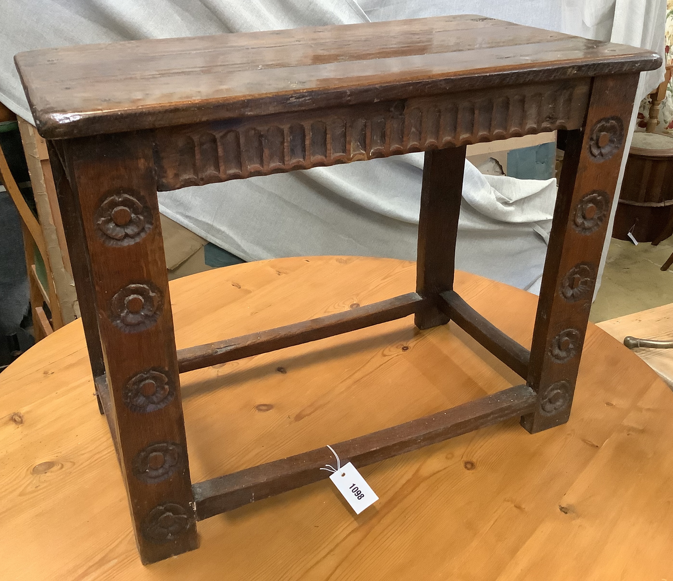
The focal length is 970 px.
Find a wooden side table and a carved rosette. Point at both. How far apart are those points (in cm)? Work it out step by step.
Wooden side table: at (299, 128), depth ≈ 90.8 cm
Carved rosette: at (122, 217), depth ≈ 87.1 cm
Difference across the image ≈ 17.8 cm
Depth difference = 90.8 - 87.1 = 3.7 cm
Straight-line distance = √(difference across the image² + depth difference²) = √(17.8² + 3.7²) = 18.2 cm
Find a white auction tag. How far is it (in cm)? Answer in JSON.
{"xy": [353, 487], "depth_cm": 108.4}
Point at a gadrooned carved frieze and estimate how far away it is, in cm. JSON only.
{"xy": [363, 132], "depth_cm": 93.6}
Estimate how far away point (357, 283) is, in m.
1.522
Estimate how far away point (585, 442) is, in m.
1.187
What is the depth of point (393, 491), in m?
1.124
